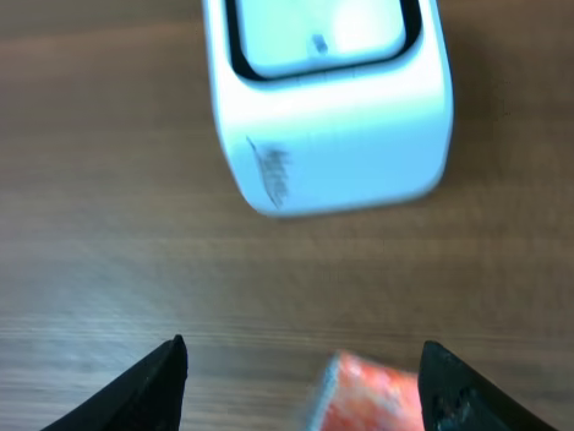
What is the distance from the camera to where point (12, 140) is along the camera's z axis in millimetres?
258

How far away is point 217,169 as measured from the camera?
0.721 ft

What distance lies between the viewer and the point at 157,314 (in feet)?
0.615

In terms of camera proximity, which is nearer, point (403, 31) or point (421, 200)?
point (403, 31)

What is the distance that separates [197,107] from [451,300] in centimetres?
17.9

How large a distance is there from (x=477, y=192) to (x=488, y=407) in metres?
0.146

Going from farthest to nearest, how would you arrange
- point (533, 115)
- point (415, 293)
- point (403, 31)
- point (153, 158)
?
point (153, 158), point (533, 115), point (415, 293), point (403, 31)

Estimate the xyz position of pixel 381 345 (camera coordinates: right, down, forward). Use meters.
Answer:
(0.039, 0.054, 0.164)

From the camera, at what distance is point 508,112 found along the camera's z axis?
0.206m

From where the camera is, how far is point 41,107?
0.878ft

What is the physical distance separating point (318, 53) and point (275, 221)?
0.083 meters

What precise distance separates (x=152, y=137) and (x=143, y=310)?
10.4cm

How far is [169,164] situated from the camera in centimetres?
22.7

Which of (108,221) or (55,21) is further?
(55,21)

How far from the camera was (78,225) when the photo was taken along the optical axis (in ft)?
0.716

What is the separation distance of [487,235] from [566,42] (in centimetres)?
13.6

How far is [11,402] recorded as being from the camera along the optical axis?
7.10 inches

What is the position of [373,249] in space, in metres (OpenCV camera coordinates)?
(0.041, 0.016, 0.184)

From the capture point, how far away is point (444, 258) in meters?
0.176

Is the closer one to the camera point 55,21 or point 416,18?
point 416,18

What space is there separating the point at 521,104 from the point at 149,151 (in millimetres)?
209

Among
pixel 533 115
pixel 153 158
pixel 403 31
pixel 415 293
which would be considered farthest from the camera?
pixel 153 158

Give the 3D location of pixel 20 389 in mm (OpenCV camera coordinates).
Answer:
(-120, 78, 182)
